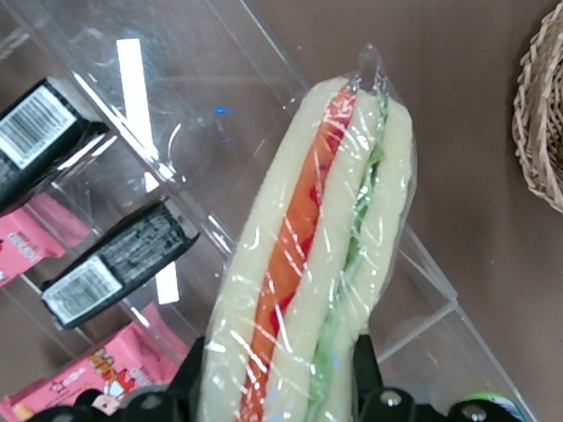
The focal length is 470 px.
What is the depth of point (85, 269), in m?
0.212
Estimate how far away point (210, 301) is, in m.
0.367
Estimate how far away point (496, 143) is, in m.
0.379
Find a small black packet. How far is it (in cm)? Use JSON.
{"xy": [149, 237], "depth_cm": 21.3}
